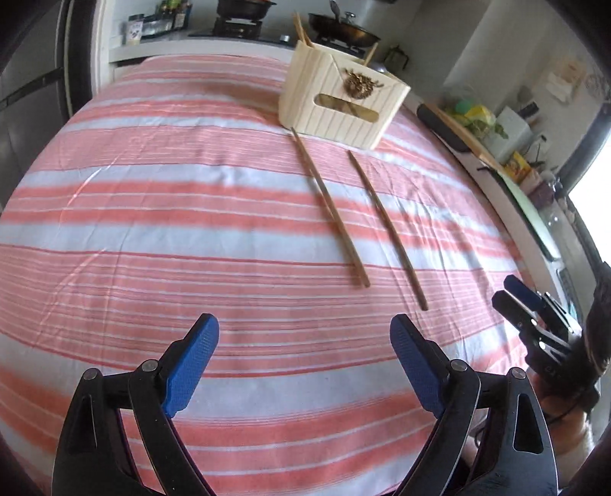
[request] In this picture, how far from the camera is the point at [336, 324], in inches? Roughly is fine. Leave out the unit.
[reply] 6
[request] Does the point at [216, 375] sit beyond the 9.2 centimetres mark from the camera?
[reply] yes
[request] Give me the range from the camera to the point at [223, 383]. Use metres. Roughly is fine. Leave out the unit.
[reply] 0.12
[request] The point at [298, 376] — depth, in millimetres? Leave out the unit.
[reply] 132
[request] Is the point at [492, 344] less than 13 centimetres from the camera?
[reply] no
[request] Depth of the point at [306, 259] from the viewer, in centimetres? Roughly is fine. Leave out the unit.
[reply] 18
